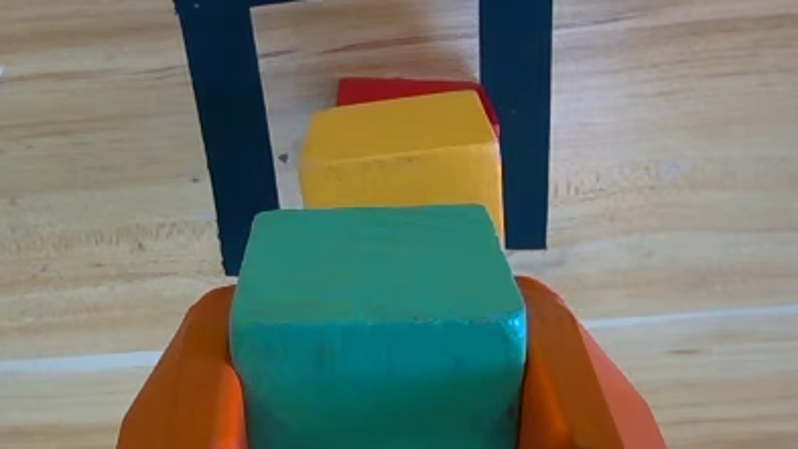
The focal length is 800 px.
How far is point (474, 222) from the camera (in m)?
0.13
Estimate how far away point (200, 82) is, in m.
0.23
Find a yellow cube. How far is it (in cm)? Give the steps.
Pixel: (425, 149)
Edges: (301, 163), (500, 163)
Size in pixels = 500 - 301 = 199 px
True size: about 3.9 cm
Depth = focal length * true size / size in pixels = 800 * 3.9 / 199 = 15.7 cm
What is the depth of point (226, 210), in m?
0.25
